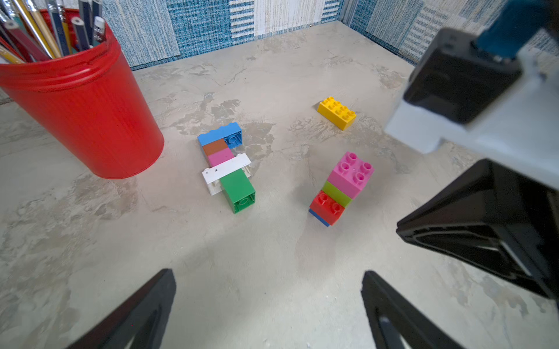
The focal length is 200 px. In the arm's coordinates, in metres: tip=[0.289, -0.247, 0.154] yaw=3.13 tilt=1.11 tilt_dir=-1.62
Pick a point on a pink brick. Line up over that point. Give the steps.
Pink brick: at (350, 176)
Spot straight below the gripper: (260, 304)
Error right in the image ≈ 0.088 m
Error up in the image ≈ 0.098 m
Image right, in the arm's axes = (cos(yaw), sin(yaw)) = (cos(3.13), sin(3.13)) = (-1.000, 0.012)
Image up, in the arm's axes = (-sin(yaw), cos(yaw)) = (-0.012, -1.000)
Move = error right × image right + error up × image up = 0.088 × (-1.000, 0.012) + 0.098 × (-0.012, -1.000) = (-0.089, -0.097) m
New position = tip + move = (0.289, -0.247) + (-0.089, -0.097) = (0.200, -0.344) m
Distance to move = √((-0.089)² + (-0.097)²) = 0.132 m
Lined up already (within 0.02 m)? 0.132 ≥ 0.02, so no
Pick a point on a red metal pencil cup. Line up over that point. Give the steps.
Red metal pencil cup: at (78, 92)
Spot straight below the gripper: (260, 304)
Error right in the image ≈ -0.179 m
Error up in the image ≈ 0.147 m
Image right, in the arm's axes = (cos(yaw), sin(yaw)) = (cos(3.13), sin(3.13)) = (-1.000, 0.012)
Image up, in the arm's axes = (-sin(yaw), cos(yaw)) = (-0.012, -1.000)
Move = error right × image right + error up × image up = -0.179 × (-1.000, 0.012) + 0.147 × (-0.012, -1.000) = (0.177, -0.149) m
New position = tip + move = (0.289, -0.247) + (0.177, -0.149) = (0.466, -0.396) m
Distance to move = √(0.177² + (-0.149)²) = 0.231 m
Lined up already (within 0.02 m)? 0.231 ≥ 0.02, so no
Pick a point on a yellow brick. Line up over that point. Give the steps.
Yellow brick: at (332, 110)
Spot straight below the gripper: (260, 304)
Error right in the image ≈ 0.126 m
Error up in the image ≈ 0.281 m
Image right, in the arm's axes = (cos(yaw), sin(yaw)) = (cos(3.13), sin(3.13)) = (-1.000, 0.012)
Image up, in the arm's axes = (-sin(yaw), cos(yaw)) = (-0.012, -1.000)
Move = error right × image right + error up × image up = 0.126 × (-1.000, 0.012) + 0.281 × (-0.012, -1.000) = (-0.129, -0.279) m
New position = tip + move = (0.289, -0.247) + (-0.129, -0.279) = (0.160, -0.526) m
Distance to move = √((-0.129)² + (-0.279)²) = 0.307 m
Lined up already (within 0.02 m)? 0.307 ≥ 0.02, so no
